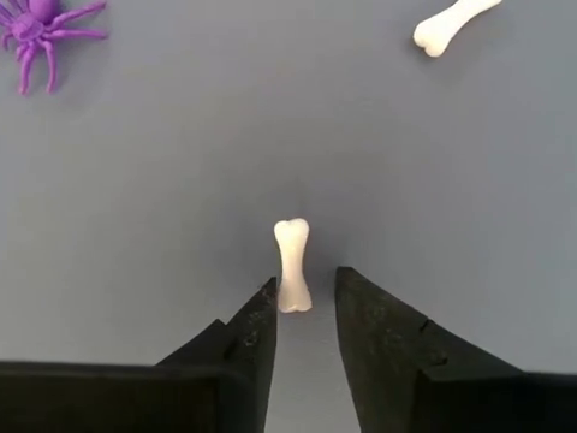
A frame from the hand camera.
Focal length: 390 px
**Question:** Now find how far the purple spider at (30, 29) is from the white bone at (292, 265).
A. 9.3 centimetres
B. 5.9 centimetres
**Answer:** A.

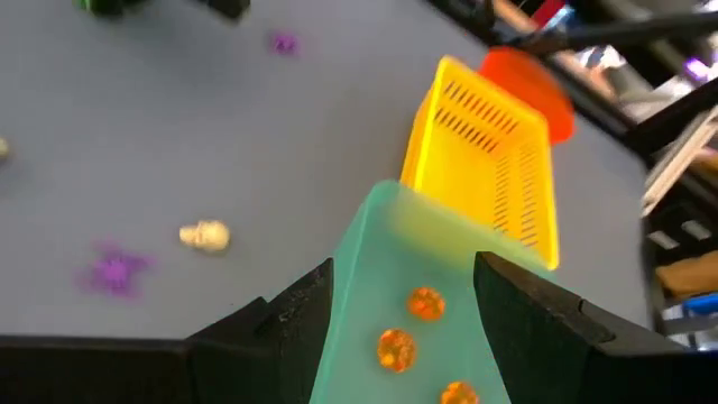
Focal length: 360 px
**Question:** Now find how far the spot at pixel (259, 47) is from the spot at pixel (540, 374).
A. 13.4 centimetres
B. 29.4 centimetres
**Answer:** B.

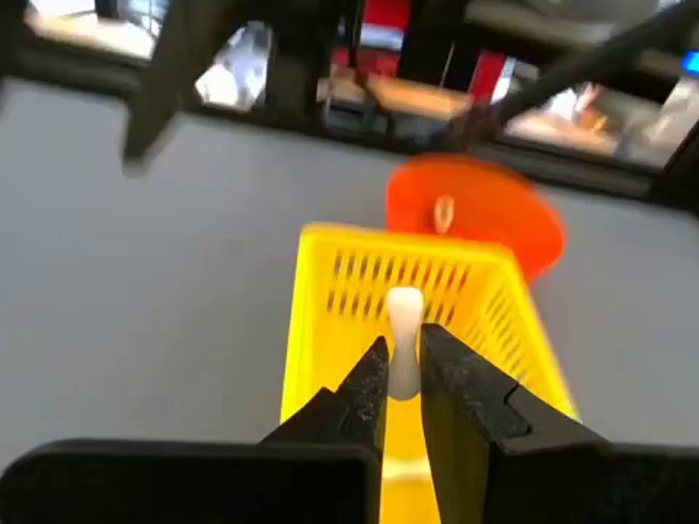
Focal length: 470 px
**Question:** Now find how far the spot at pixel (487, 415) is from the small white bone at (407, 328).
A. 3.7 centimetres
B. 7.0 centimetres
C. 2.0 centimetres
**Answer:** A.

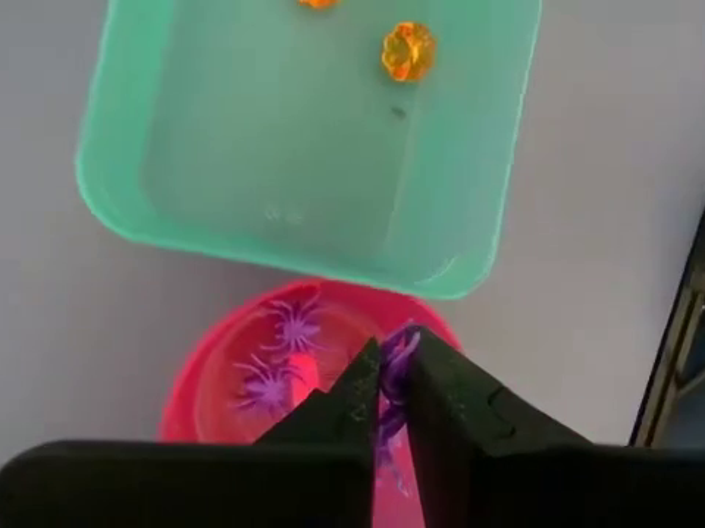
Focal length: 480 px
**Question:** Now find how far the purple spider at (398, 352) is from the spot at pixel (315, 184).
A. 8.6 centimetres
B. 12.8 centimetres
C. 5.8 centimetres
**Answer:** B.

